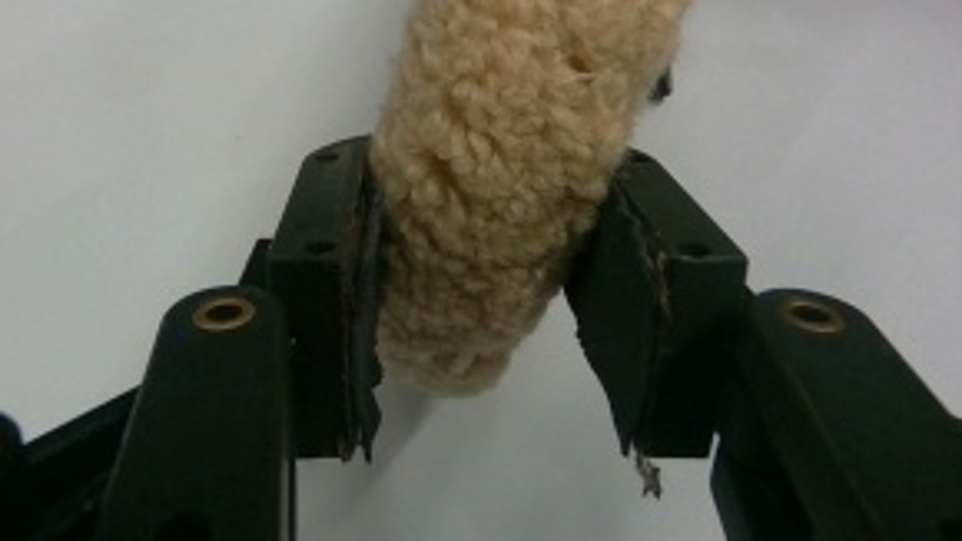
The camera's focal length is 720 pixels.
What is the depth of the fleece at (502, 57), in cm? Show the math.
Actual span ≈ 3.2 cm
Opposite edges: (406, 25), (645, 105)
Span in pixels = √((645 − 406)² + (105 − 25)²) = 252 px
Distance = focal length × actual span ÷ span in pixels = 720 × 3.2 ÷ 252 = 9.1 cm
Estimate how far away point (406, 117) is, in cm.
9.2
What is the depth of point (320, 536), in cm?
14.6
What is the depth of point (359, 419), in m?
0.084
